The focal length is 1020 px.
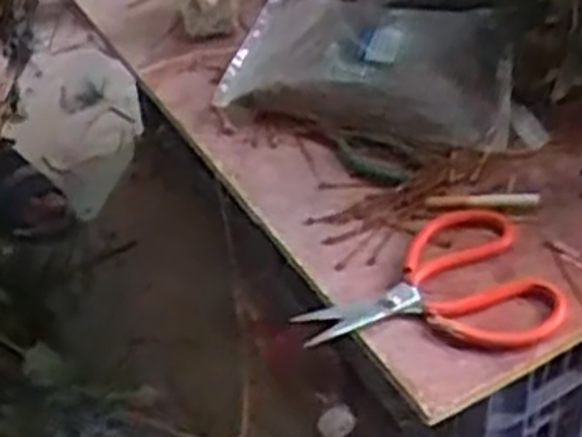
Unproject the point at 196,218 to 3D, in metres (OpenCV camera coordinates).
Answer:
(-0.149, 0.000, 1.618)

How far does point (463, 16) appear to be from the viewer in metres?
0.940

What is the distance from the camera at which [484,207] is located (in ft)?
2.596

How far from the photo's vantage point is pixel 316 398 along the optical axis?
1166 mm

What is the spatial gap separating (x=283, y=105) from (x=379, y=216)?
156 millimetres

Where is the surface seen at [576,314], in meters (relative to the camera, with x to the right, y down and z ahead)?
(0.198, 0.066, 0.702)

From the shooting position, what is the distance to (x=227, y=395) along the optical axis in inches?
52.52

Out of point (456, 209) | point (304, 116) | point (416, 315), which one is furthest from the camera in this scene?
point (304, 116)

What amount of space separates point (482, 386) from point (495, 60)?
34.8 centimetres

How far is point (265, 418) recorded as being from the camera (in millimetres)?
1187

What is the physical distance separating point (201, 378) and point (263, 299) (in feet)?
0.702

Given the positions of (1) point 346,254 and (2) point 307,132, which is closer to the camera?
(1) point 346,254

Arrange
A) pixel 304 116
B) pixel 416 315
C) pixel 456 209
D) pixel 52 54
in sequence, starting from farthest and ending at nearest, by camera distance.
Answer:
1. pixel 52 54
2. pixel 304 116
3. pixel 456 209
4. pixel 416 315

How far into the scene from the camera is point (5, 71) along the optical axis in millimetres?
1589

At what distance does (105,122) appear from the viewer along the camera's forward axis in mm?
1653

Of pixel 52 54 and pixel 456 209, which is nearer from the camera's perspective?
pixel 456 209

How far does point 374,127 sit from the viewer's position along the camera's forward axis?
86.5 cm

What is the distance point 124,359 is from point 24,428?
28.9 centimetres

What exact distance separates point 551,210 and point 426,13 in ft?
0.807

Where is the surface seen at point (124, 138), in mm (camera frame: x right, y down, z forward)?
(-254, -122, 1574)

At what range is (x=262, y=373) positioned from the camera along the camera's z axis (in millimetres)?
1173

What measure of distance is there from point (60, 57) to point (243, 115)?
802mm

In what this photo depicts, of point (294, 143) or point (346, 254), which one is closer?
point (346, 254)
